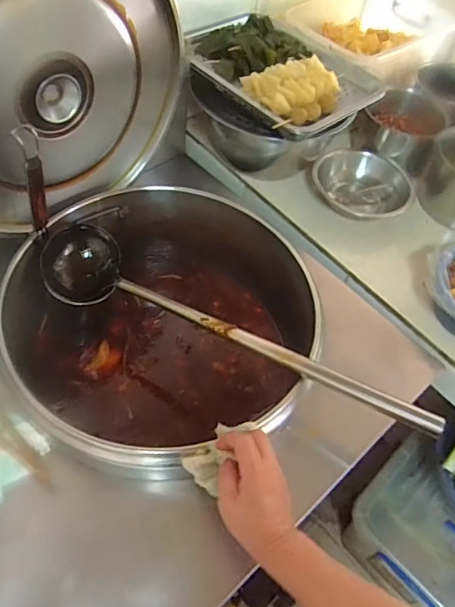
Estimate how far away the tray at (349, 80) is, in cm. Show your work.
Edges: (187, 39), (385, 92)
Physical size ≈ 36.8 cm
Size in pixels = sqrt((385 - 187)^2 + (92 - 39)^2) = 205 px
Focal length ≈ 500 px
Depth = focal length * physical size / size in pixels = 500 * 36.8 / 205 = 89.8 cm
